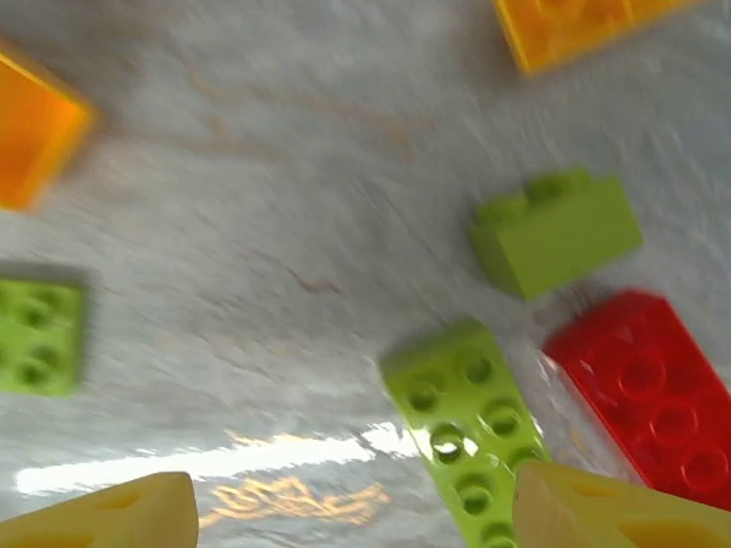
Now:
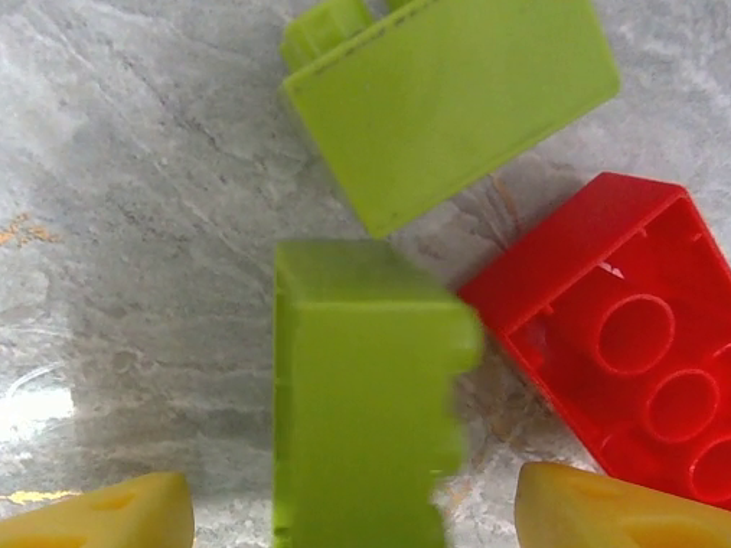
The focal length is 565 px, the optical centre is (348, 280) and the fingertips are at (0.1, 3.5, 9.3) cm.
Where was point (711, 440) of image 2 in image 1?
[695, 449]
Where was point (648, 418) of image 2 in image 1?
[653, 430]
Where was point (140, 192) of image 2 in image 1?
[388, 271]
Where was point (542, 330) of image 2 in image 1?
[590, 369]
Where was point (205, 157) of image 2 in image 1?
[424, 257]
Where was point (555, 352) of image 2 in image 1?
[597, 383]
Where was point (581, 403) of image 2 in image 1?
[614, 416]
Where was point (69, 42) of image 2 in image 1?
[368, 196]
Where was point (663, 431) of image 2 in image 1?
[663, 439]
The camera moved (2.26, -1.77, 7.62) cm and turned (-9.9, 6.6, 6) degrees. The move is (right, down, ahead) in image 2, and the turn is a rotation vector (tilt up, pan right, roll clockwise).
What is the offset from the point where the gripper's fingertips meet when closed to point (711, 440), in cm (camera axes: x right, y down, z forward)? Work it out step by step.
Same point in image 1: (695, 449)
Lens distortion: small
Corrected for the turn = (695, 449) rotated by (9.9, -6.6, -6) degrees = (612, 310)
Parallax in y = 310 - 440 = -130 px
Pixels from centre = 310 - 280 = 30 px
Depth = (focal length · move down - pixels from centre · move ahead) / parallax = (565 · (-1.77) - 30 · 7.62) / (-130) = (-1000.05 - 228.6) / (-130) = -1228.65 / (-130) = 9.5 cm
Right of the camera = (x - centre x) · depth / focal length = (711 - 348) · 9.5 / 565 = 6.1 cm
Down from the camera = (y - centre y) · depth / focal length = (440 - 280) · 9.5 / 565 = 2.7 cm
From the fingertips = (right, down, depth) - fingertips = (6.1, 2.7, 9.5) - (0.1, 3.5, 9.3) = (6.0, -0.8, 0.2) cm
Would closing now pinch that exact spot? no
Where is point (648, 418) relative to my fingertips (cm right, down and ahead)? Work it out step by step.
Same point in image 1: (653, 430)
Lens distortion: small
Corrected for the turn = (653, 430) rotated by (9.9, -6.6, -6) degrees = (575, 297)
Parallax in y = 297 - 418 = -121 px
Pixels from centre = 297 - 280 = 17 px
Depth = (focal length · move down - pixels from centre · move ahead) / parallax = (565 · (-1.77) - 17 · 7.62) / (-121) = (-1000.05 - 129.54) / (-121) = -1129.59 / (-121) = 9.3 cm
Right of the camera = (x - centre x) · depth / focal length = (648 - 348) · 9.3 / 565 = 4.9 cm
Down from the camera = (y - centre y) · depth / focal length = (418 - 280) · 9.3 / 565 = 2.3 cm
From the fingertips = (right, down, depth) - fingertips = (4.9, 2.3, 9.3) - (0.1, 3.5, 9.3) = (4.8, -1.2, 0.0) cm
Would closing now pinch that exact spot? maybe
